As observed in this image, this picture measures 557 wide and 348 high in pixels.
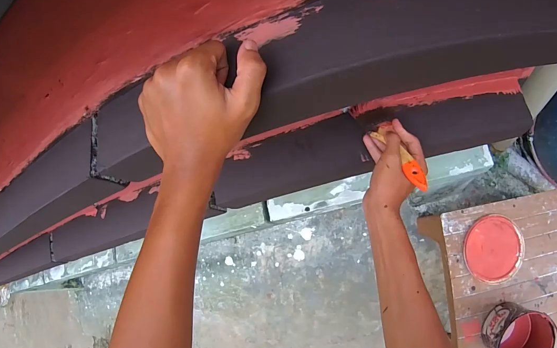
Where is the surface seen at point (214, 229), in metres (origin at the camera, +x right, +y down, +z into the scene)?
(-0.183, 0.156, 0.902)

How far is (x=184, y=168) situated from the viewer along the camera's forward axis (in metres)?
0.269

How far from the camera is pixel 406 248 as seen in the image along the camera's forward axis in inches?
15.15

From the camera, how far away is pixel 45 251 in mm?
790

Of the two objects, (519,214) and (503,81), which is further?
(519,214)

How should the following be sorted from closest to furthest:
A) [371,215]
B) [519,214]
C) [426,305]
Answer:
[426,305]
[371,215]
[519,214]

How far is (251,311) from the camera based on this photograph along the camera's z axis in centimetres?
132.5

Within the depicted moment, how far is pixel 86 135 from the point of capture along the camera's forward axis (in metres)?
0.372

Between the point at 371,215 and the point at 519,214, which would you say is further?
the point at 519,214

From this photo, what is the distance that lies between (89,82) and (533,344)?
3.314ft

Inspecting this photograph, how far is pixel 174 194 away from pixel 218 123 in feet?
0.228

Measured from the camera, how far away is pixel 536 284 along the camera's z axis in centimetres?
61.6

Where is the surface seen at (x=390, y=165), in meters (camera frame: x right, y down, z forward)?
(0.150, -0.014, 0.418)

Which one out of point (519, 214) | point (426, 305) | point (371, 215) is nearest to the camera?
point (426, 305)

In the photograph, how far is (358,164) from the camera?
1.714 ft

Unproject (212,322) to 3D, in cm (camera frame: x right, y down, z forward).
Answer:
(-32.4, 69.3, 139.7)

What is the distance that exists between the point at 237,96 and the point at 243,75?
0.060 feet

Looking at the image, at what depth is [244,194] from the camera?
2.001 feet

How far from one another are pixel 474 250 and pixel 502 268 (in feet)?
0.318

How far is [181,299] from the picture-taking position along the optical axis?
23.4 centimetres

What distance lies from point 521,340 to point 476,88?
25.01 inches

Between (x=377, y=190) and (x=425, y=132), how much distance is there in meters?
0.183
